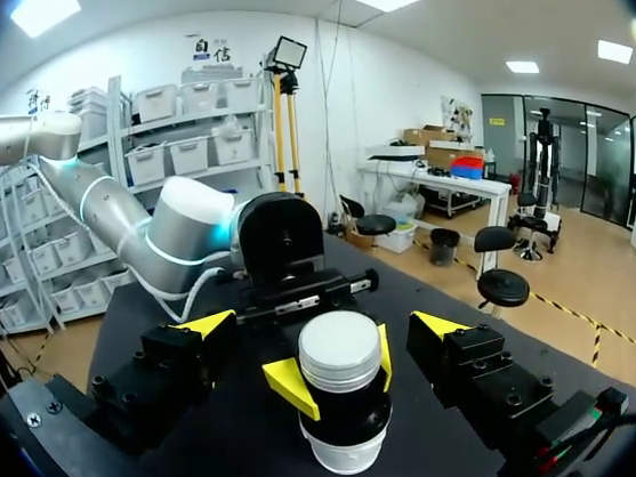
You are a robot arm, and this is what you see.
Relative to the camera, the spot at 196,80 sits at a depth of 1.6 m.
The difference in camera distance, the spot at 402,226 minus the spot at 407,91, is -0.5 m.
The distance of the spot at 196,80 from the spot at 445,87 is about 3.8 m.
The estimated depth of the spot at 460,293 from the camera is 1.5 m.
